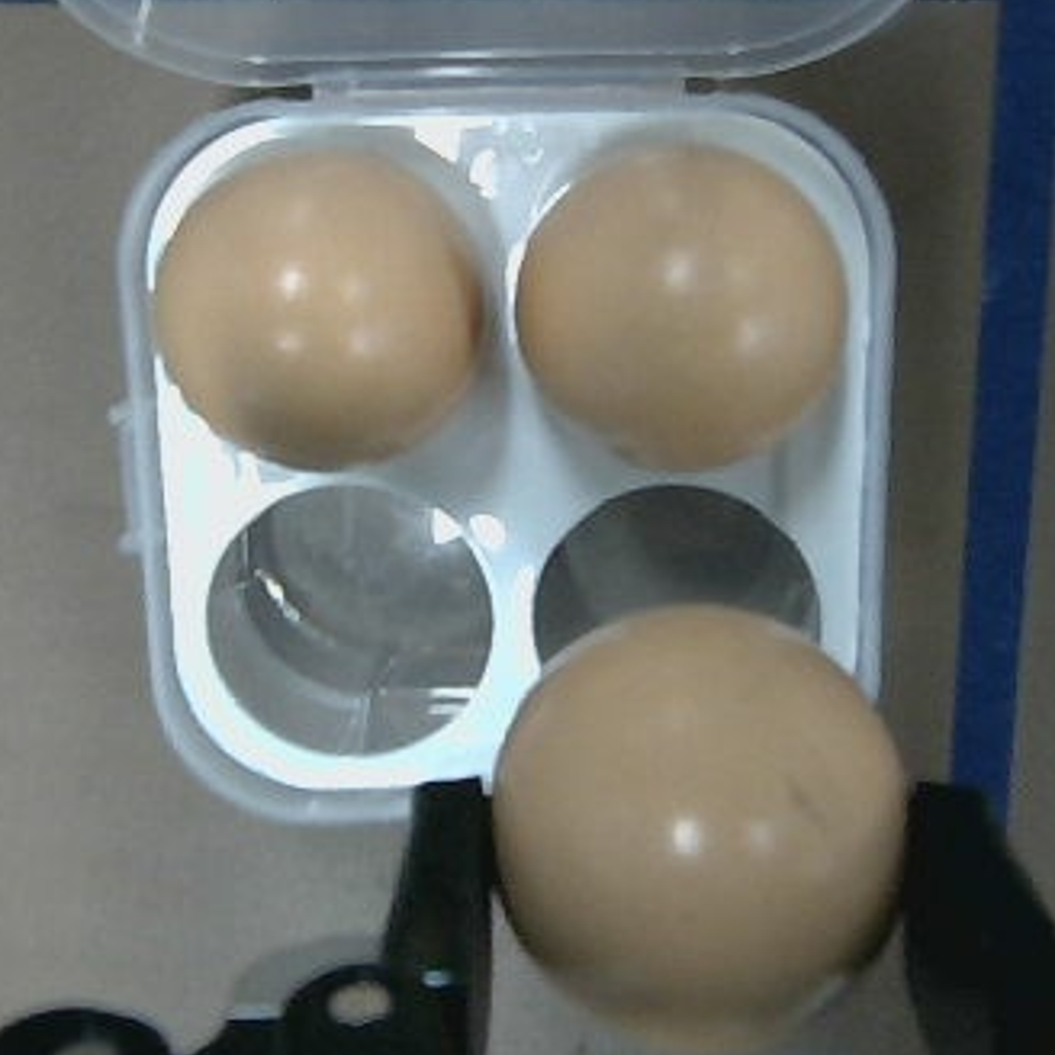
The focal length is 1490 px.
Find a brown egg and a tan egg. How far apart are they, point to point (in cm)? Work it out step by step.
Brown egg: pixel (696, 783), depth ≈ 13.8 cm
Tan egg: pixel (683, 278), depth ≈ 16.9 cm
Gap across the image ≈ 4.9 cm
Depth gap = 16.9 − 13.8 = 3.1 cm
Straight-line distance = √(gap across the image² + depth gap²) = √(4.9² + 3.1²) = 5.8 cm
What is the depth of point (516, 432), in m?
0.203
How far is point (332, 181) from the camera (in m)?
0.179
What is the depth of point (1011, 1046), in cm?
11.0
